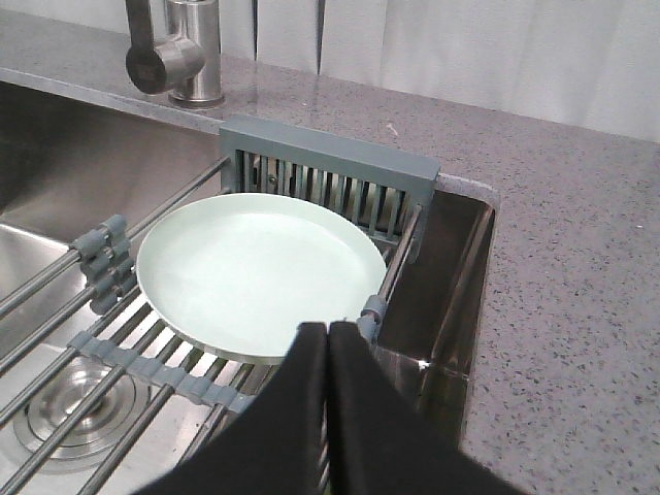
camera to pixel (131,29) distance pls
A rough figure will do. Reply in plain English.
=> The picture puts pixel (131,29) at a depth of 425 millimeters.
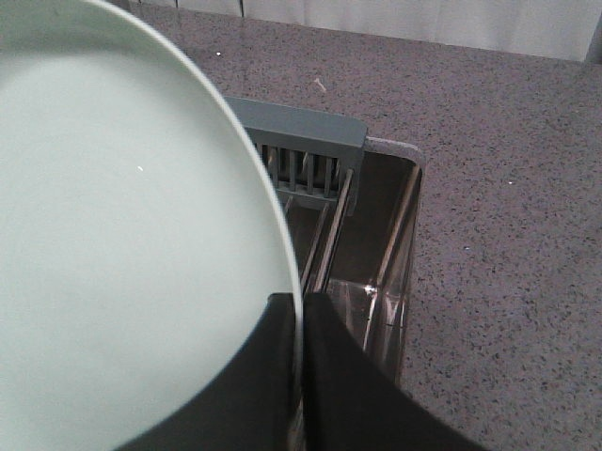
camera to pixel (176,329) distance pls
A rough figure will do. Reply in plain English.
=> The picture puts pixel (176,329) at a depth of 146 millimeters.
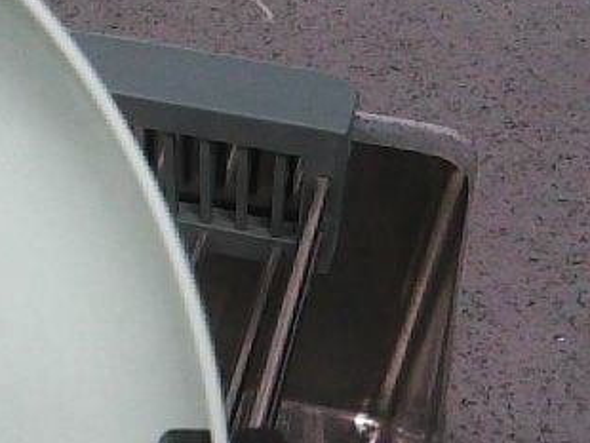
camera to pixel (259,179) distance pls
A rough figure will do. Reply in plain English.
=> The picture puts pixel (259,179) at a depth of 420 millimeters.
